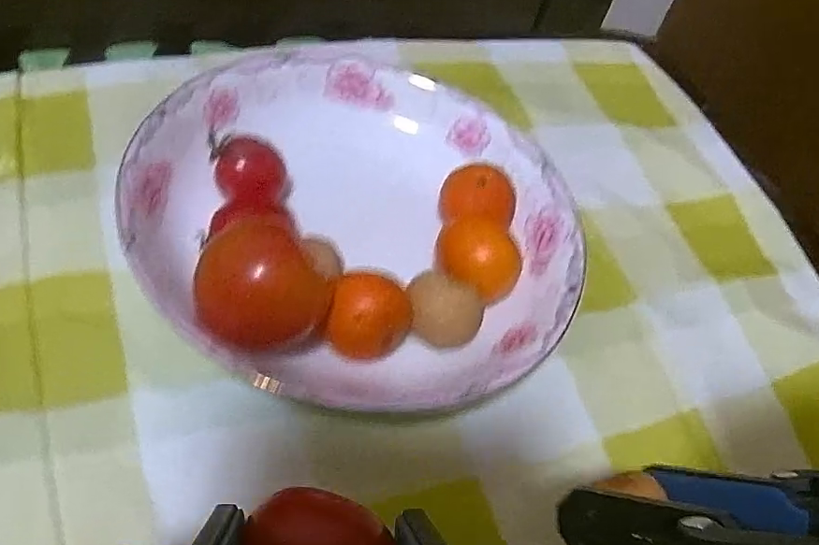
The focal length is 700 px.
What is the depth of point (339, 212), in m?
0.288
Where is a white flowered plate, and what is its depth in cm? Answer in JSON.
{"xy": [371, 139], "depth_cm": 30.9}
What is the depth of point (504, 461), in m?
0.249
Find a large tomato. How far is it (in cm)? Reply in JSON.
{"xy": [256, 287], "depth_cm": 21.0}
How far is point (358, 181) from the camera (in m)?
0.298
